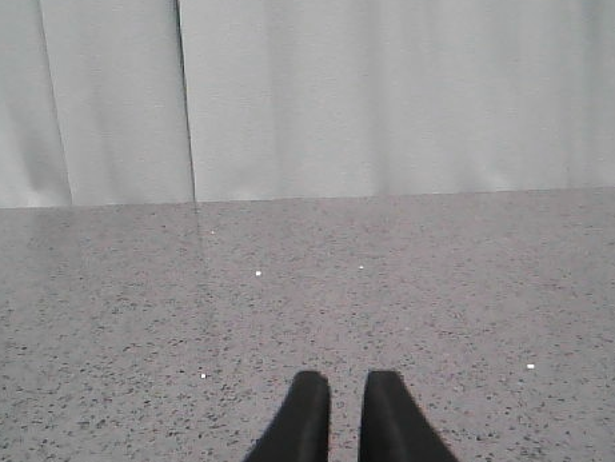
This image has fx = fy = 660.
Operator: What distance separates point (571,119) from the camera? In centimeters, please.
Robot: About 61.2cm from the camera.
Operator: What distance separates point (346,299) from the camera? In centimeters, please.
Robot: About 41.1cm from the camera.
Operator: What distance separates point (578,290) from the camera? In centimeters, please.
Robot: About 40.2cm from the camera.
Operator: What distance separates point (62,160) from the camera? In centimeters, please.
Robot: About 64.0cm from the camera.
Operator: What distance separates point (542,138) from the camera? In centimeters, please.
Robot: About 61.3cm from the camera.
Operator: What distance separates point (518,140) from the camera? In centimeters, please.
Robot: About 61.6cm from the camera.
